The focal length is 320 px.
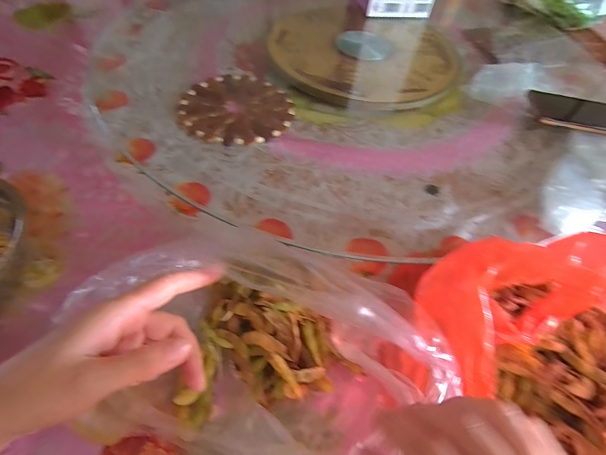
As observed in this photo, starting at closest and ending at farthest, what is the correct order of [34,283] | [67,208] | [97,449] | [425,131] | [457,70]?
1. [97,449]
2. [34,283]
3. [67,208]
4. [425,131]
5. [457,70]

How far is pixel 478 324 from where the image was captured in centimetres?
21.6

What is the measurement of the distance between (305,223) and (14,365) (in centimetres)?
25.7

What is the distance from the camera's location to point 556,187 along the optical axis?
15.11 inches

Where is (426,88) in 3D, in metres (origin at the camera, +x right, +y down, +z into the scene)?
(0.193, -0.218, 0.496)

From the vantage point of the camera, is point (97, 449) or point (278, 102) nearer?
point (97, 449)

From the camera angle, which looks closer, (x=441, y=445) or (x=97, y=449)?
(x=441, y=445)

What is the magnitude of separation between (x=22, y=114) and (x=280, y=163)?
1.231 ft

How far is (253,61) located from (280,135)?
6.63 inches

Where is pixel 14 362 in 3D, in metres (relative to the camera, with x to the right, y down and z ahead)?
(-0.160, 0.075, 0.176)

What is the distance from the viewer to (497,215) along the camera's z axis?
0.378 m

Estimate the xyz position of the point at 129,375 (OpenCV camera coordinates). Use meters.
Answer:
(-0.099, 0.084, 0.181)

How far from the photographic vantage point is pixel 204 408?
242 mm

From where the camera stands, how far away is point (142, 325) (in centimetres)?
21.3

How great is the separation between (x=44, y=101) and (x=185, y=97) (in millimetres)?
195

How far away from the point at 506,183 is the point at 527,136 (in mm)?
113

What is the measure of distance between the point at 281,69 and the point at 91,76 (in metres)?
0.291

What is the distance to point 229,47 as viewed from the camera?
0.565 meters

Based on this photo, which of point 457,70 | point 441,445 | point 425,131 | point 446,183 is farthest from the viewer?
point 457,70

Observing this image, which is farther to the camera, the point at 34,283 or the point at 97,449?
the point at 34,283

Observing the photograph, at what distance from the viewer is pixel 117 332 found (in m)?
0.196

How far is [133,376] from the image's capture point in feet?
0.599

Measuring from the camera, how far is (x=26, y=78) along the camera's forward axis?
47.9cm
